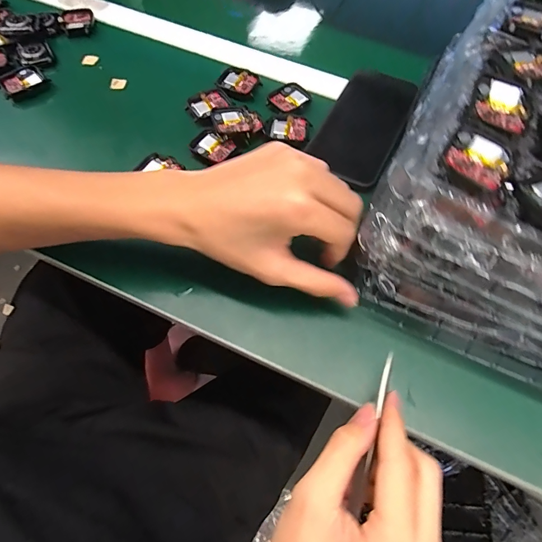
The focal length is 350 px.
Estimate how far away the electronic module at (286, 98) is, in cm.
39.6
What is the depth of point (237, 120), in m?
0.357
